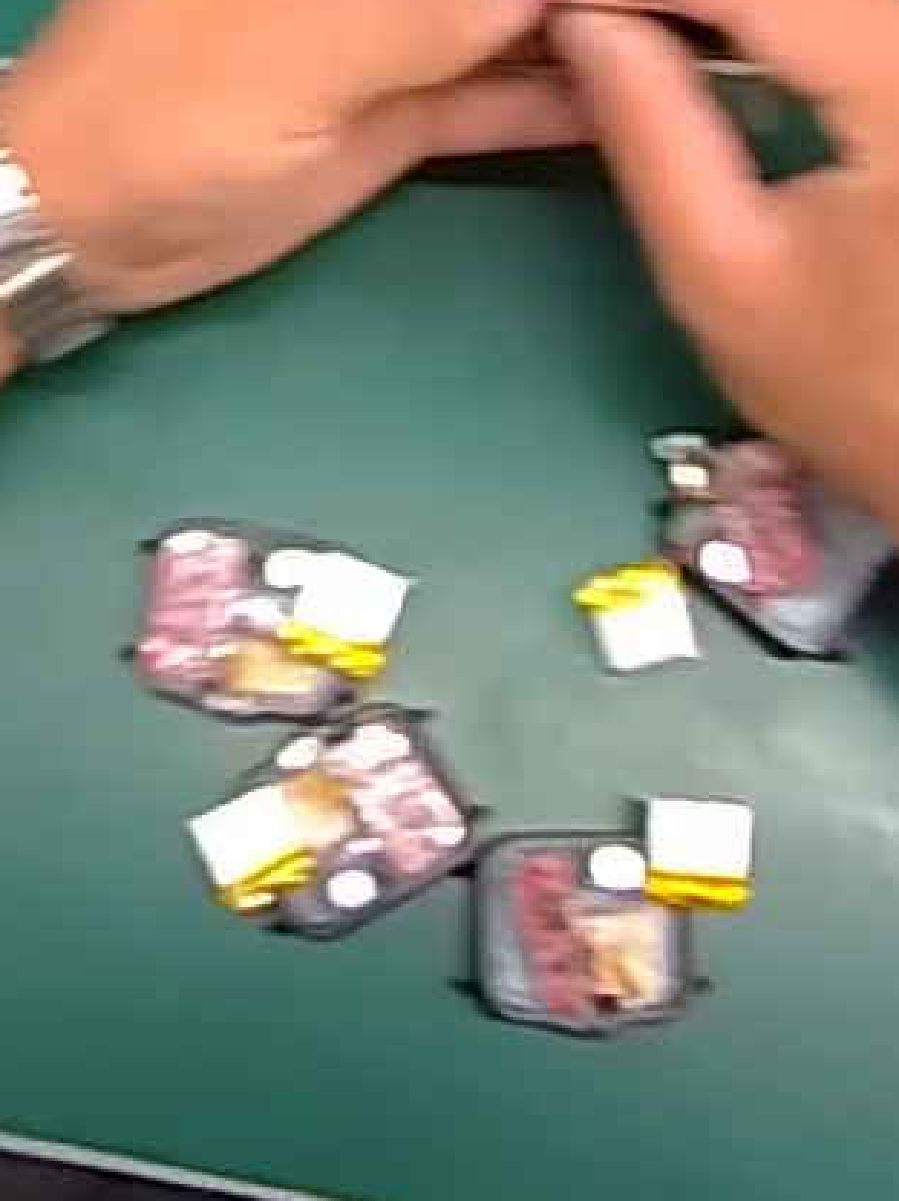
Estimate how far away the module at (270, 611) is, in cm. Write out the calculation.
Edges: (138, 622), (399, 622)
Real size: about 5.4 cm
Size in the image = 399 - 138 = 261 px
Focal length: about 1770 px
Distance from the camera = focal length * real size / size in the image = 1770 * 5.4 / 261 = 36.6 cm
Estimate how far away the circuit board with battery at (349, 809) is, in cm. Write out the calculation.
Edges: (214, 895), (446, 767)
Real size: about 5.3 cm
Size in the image = sqrt((446 - 214)^2 + (895 - 767)^2) = 265 px
Distance from the camera = focal length * real size / size in the image = 1770 * 5.3 / 265 = 35.4 cm
